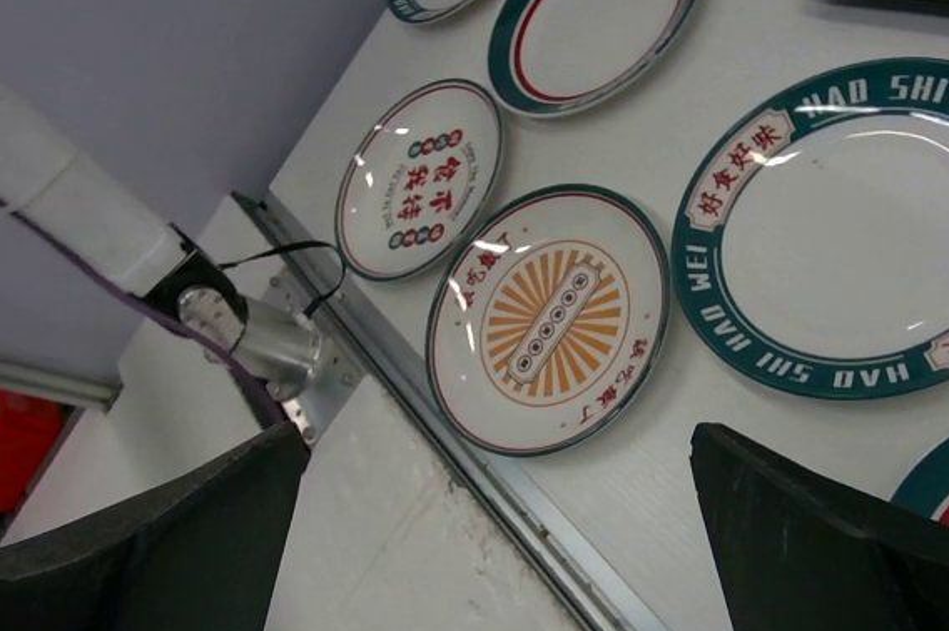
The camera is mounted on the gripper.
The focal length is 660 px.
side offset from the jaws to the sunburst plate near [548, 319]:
Right 0.036 meters.
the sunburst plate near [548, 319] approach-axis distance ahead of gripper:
0.234 meters.
